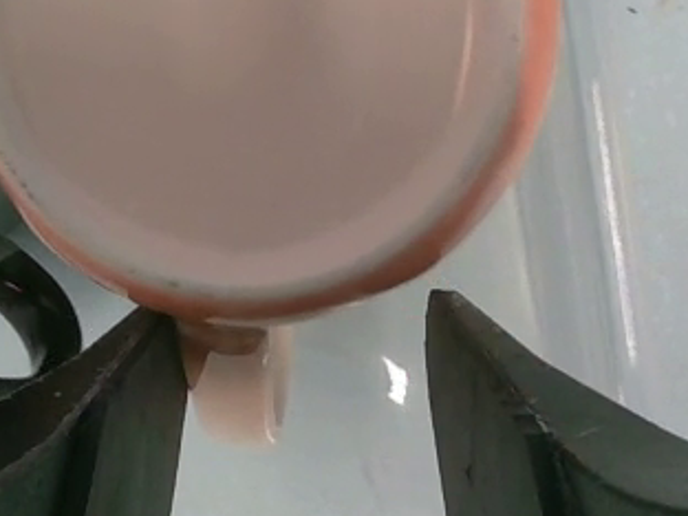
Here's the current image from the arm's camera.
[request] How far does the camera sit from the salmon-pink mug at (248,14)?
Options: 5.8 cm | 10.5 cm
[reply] 10.5 cm
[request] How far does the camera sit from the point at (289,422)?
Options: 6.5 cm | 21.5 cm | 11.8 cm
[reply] 21.5 cm
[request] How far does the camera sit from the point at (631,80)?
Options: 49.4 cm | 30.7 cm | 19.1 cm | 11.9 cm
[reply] 19.1 cm
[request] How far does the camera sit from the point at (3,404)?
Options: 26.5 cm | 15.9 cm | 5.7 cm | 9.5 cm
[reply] 9.5 cm
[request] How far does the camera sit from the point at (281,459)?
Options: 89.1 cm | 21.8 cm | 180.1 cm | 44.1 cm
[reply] 21.8 cm
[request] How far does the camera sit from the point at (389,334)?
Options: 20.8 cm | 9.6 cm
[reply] 20.8 cm
